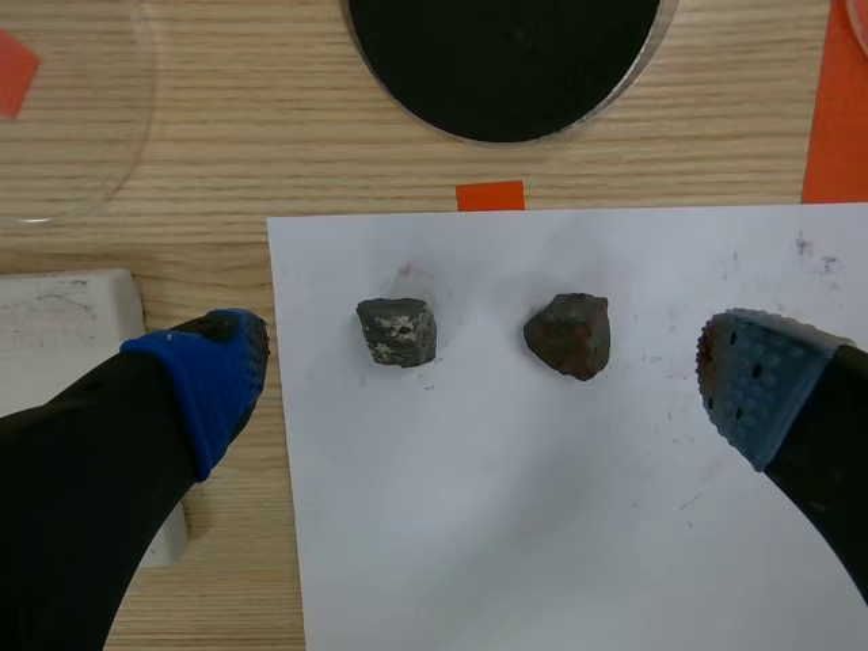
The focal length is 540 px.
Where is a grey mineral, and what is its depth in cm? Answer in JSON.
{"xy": [396, 332], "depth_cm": 14.6}
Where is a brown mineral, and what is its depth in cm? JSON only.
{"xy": [568, 335], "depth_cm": 15.0}
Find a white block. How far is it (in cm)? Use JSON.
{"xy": [61, 319], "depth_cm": 15.8}
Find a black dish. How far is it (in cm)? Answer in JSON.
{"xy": [505, 61], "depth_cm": 14.7}
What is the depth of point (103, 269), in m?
0.168
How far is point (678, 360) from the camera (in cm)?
17.0
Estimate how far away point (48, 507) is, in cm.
6.2
